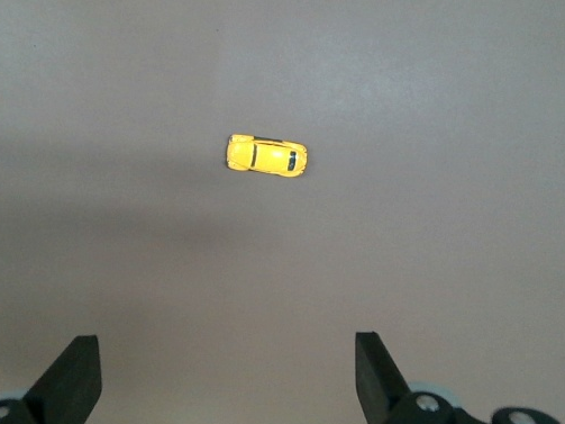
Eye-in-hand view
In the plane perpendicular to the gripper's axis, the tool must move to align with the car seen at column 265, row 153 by 25 mm right and 50 mm up.
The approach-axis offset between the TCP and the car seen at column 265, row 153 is 396 mm.
